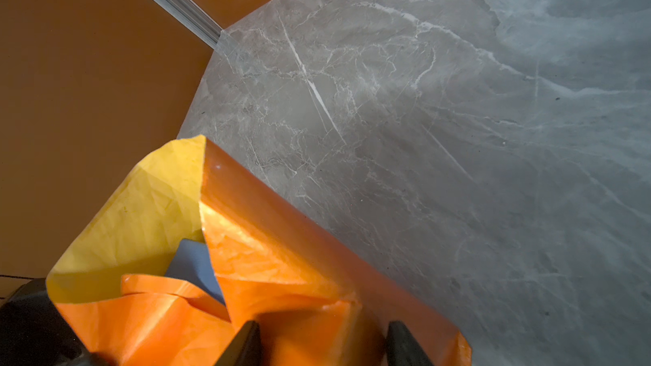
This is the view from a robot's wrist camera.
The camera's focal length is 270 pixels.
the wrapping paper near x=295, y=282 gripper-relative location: 0.009 m to the left; 0.023 m up; 0.001 m forward
